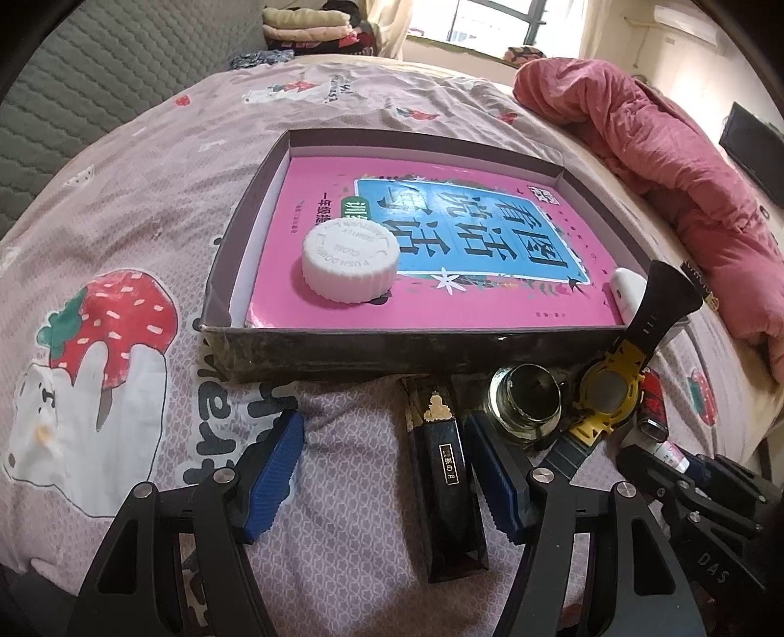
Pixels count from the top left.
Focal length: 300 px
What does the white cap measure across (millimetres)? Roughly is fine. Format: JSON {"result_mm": 47}
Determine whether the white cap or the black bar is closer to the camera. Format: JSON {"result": "black bar"}
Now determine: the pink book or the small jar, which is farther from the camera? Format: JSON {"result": "pink book"}
